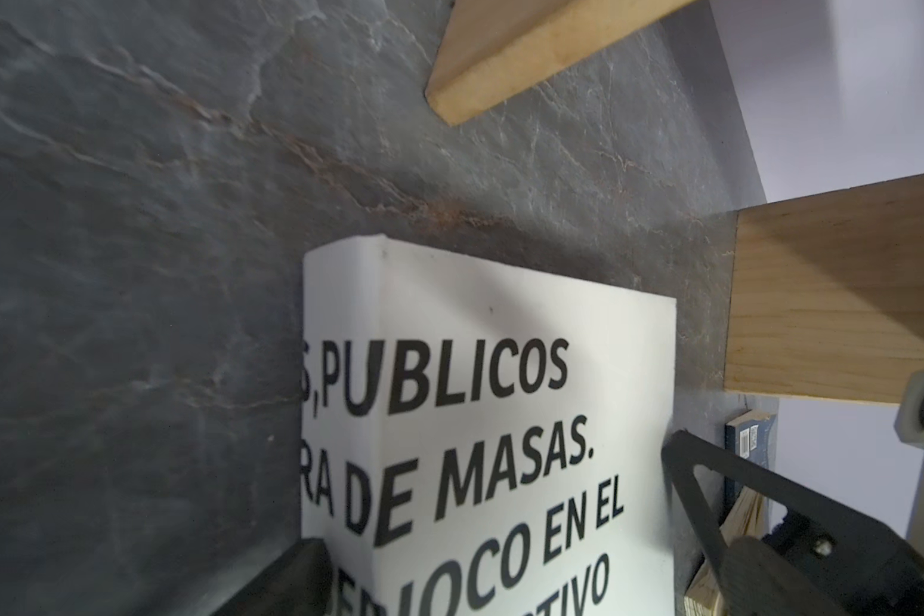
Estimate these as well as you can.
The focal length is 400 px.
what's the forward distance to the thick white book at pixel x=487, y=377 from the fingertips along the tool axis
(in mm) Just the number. 29
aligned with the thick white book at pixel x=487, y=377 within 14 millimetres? no
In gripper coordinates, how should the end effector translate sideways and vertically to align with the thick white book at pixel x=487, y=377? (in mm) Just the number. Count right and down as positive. [-8, -30]
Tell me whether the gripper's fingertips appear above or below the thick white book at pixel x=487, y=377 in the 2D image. below
